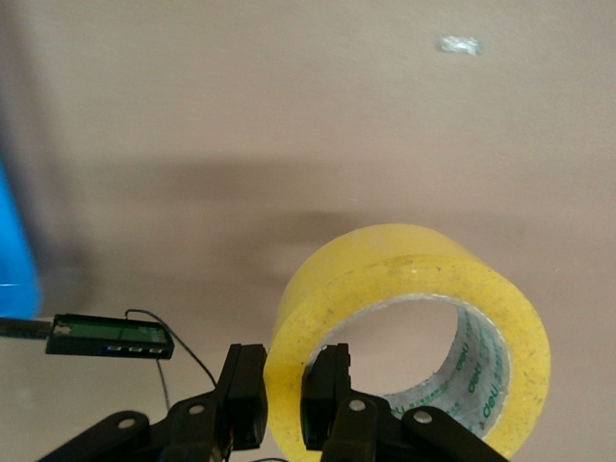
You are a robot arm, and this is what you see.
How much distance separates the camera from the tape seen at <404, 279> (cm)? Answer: Roughly 12.2 centimetres
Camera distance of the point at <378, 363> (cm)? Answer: Roughly 31.6 centimetres
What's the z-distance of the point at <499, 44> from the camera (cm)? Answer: Roughly 23.1 centimetres
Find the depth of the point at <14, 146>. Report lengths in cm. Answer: Roughly 26.2 centimetres
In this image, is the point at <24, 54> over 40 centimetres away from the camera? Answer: No
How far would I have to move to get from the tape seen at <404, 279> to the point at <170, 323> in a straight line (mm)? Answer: Roughly 246 millimetres
